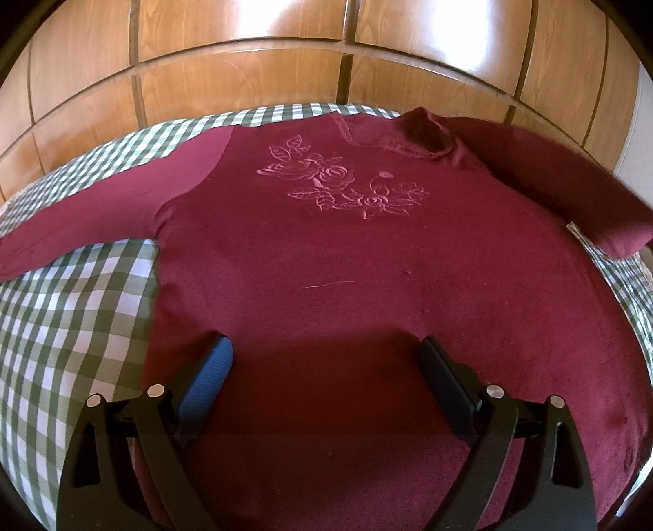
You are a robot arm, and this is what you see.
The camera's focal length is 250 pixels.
range the spot at (x=446, y=181) to the wooden wardrobe doors near (x=245, y=94) ... 37.1 centimetres
camera-to-wooden wardrobe doors near (x=245, y=94) distance ... 34.4 centimetres
Distance (the spot at (x=289, y=368), the spot at (x=281, y=380)) ... 0.6 centimetres
the spot at (x=446, y=181) depth estimate ... 19.9 centimetres
nearest to cam (the spot at (x=367, y=425)|the spot at (x=325, y=209)) ... The spot at (x=367, y=425)
